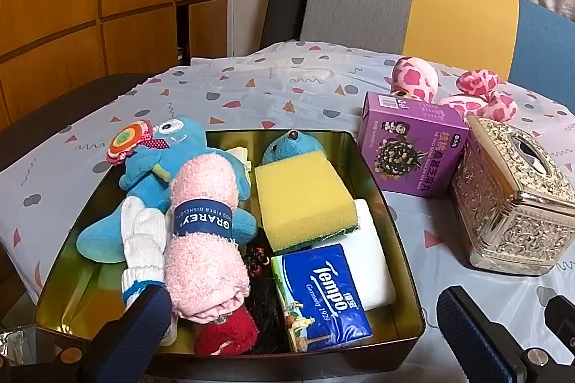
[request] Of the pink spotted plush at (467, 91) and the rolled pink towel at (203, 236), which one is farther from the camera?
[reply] My answer is the pink spotted plush.
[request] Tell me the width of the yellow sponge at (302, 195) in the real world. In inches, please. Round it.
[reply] I'd estimate 3 in.
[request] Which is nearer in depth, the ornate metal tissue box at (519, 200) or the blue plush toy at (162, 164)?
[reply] The closer one is the ornate metal tissue box.
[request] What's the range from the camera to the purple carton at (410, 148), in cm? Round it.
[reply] Roughly 34 cm.
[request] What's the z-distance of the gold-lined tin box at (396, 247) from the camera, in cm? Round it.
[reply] The camera is 24 cm from the gold-lined tin box at (396, 247).
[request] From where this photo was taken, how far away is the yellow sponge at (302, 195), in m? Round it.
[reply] It's 0.25 m away.
